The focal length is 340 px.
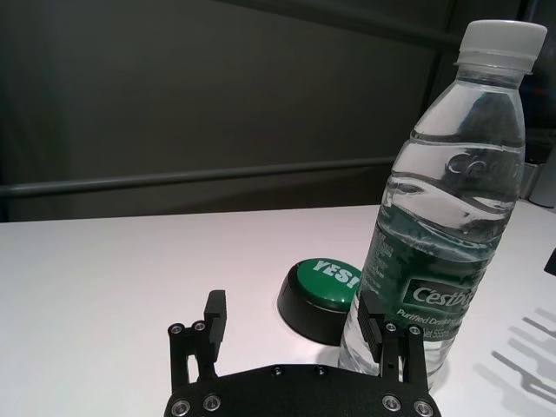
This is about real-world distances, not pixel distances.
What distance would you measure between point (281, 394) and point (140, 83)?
2.398 ft

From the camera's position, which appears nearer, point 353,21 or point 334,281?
point 334,281

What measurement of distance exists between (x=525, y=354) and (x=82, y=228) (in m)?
0.45

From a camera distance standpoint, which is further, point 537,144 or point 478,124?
point 537,144

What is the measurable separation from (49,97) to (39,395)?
63.1 cm

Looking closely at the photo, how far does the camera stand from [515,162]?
0.14 m

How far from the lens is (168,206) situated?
0.85m

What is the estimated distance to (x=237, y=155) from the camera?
87.5 centimetres

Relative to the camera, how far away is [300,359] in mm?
248

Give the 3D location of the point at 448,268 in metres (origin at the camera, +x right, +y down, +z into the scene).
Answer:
(0.082, 0.029, 0.159)

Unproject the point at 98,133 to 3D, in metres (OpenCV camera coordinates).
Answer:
(-0.375, -0.159, 0.718)

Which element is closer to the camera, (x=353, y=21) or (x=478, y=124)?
(x=478, y=124)

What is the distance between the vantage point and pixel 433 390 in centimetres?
23.6

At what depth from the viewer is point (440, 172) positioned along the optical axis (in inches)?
5.89

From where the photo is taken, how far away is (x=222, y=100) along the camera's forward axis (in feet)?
2.57

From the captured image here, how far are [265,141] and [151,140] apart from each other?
28.1 cm

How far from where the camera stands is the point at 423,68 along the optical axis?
1005mm

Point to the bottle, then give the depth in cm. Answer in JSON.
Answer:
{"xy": [443, 225], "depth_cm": 15.3}
